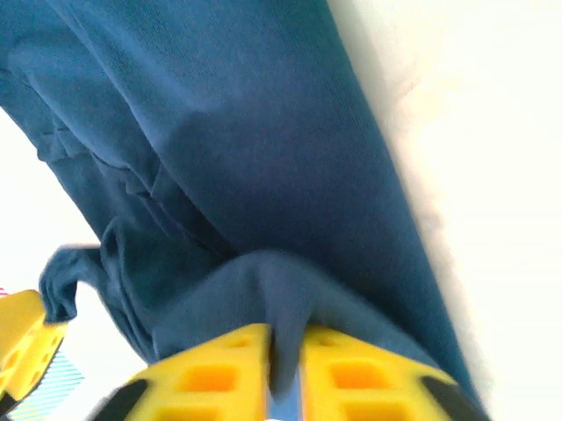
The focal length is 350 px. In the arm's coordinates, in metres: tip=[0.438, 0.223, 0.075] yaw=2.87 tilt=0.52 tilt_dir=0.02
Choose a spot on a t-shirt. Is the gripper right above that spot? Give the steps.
T-shirt: at (246, 132)
Where the gripper would land: (339, 249)
Offset right in the picture ~ -0.036 m
Offset up in the picture ~ 0.038 m
Picture right, in the arm's axes = (cos(yaw), sin(yaw)) = (cos(2.87), sin(2.87)) = (-0.963, 0.268)
Picture up, in the arm's axes = (-sin(yaw), cos(yaw)) = (-0.268, -0.963)
Move = offset right * picture right + offset up * picture up = -0.036 * (-0.963, 0.268) + 0.038 * (-0.268, -0.963) = (0.024, -0.046) m
Goal = tip + move = (0.438, 0.223) + (0.024, -0.046) = (0.462, 0.177) m
Distance to move = sqrt(0.024**2 + (-0.046)**2) = 0.052 m
Lined up (within 0.02 m)? 0.052 >= 0.02, so no
